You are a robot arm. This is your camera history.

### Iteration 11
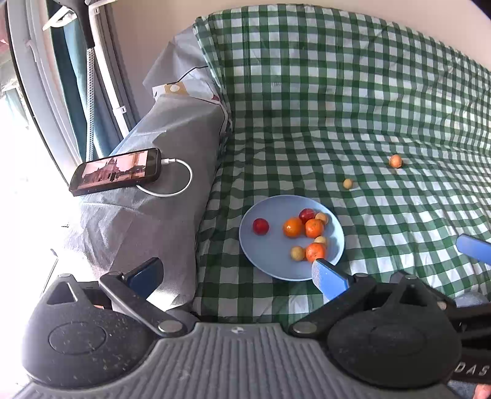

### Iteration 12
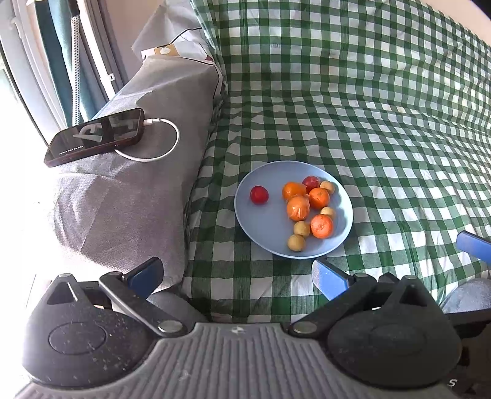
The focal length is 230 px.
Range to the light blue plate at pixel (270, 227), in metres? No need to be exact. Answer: The image puts the light blue plate at pixel (270, 227) at a depth of 0.34m.
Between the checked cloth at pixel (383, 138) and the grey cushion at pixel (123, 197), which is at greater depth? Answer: Between the checked cloth at pixel (383, 138) and the grey cushion at pixel (123, 197), the greater distance from the camera belongs to the checked cloth.
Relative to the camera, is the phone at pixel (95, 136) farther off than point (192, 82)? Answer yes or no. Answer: No.
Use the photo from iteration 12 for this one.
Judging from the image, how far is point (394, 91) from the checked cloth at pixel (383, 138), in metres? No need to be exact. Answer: Between point (394, 91) and the checked cloth at pixel (383, 138), the distance is 0.25m.
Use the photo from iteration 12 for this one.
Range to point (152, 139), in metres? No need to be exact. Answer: The range from the camera to point (152, 139) is 0.28m.
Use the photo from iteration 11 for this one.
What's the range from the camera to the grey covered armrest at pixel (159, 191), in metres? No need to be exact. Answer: Measured from the camera, the grey covered armrest at pixel (159, 191) is 0.32m away.
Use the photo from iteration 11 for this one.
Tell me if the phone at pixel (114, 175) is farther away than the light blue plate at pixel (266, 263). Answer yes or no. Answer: No.
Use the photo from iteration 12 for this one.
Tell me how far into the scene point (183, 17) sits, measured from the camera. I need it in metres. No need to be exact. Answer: The image puts point (183, 17) at a depth of 0.49m.
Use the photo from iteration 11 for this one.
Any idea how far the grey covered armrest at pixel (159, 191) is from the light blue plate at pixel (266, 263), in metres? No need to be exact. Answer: The segment joining the grey covered armrest at pixel (159, 191) and the light blue plate at pixel (266, 263) has a length of 0.21m.
